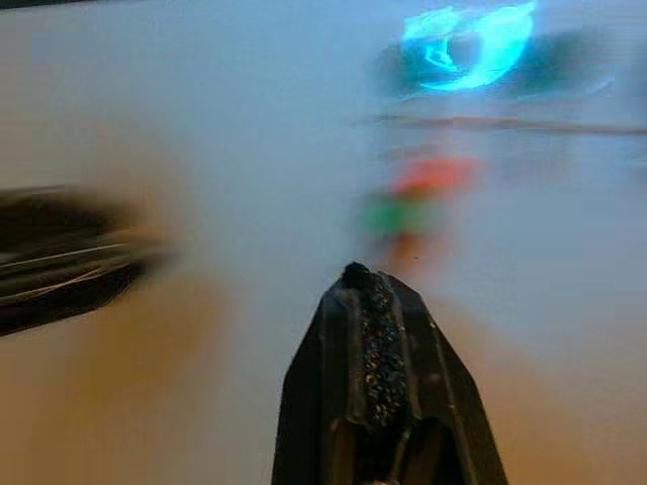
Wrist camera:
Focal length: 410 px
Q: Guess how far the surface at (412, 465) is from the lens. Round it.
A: 7 cm
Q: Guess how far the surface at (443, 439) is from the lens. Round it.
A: 7 cm
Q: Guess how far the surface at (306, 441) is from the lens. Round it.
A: 6 cm
